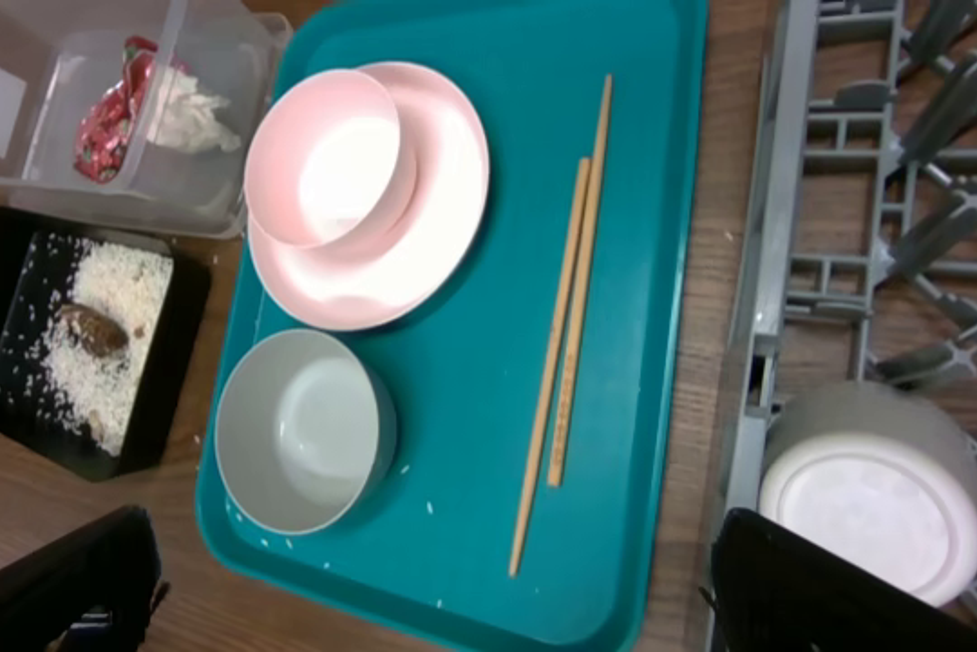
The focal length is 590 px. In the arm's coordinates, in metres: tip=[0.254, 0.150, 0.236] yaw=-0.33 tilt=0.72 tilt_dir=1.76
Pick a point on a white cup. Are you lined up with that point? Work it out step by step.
White cup: at (863, 493)
Spot straight below the gripper: (616, 465)
Error right in the image ~ 0.087 m
Error up in the image ~ -0.002 m
Image right, in the arm's axes = (cos(yaw), sin(yaw)) = (cos(-0.33), sin(-0.33)) = (0.946, -0.324)
Image up, in the arm's axes = (-sin(yaw), cos(yaw)) = (0.324, 0.946)
Move = error right * image right + error up * image up = 0.087 * (0.946, -0.324) + (-0.002) * (0.324, 0.946) = (0.082, -0.030) m
Target = tip + move = (0.254, 0.150) + (0.082, -0.030) = (0.336, 0.120) m
Distance to move = sqrt(0.082**2 + (-0.030)**2) = 0.087 m
Lined up (within 0.02 m)? 0.087 >= 0.02, so no
